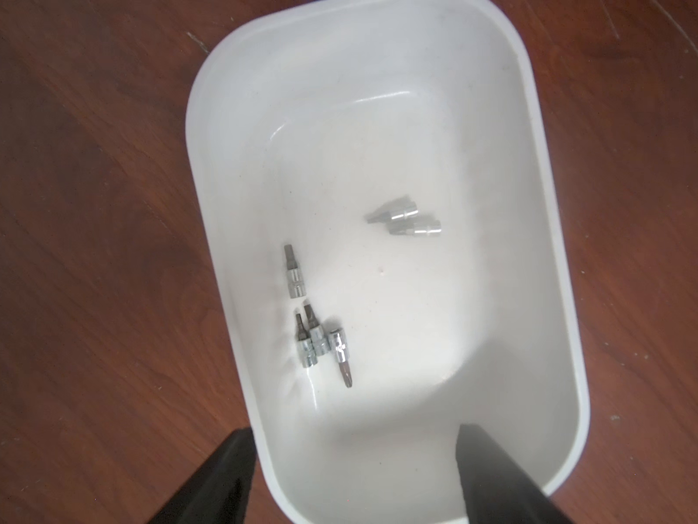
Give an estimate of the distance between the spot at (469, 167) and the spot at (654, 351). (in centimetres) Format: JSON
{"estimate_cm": 18.1}
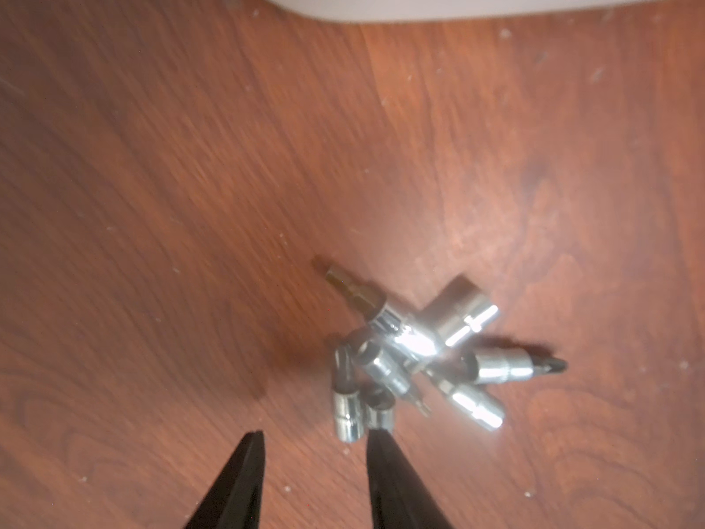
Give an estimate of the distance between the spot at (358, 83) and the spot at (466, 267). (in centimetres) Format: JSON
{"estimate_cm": 6.1}
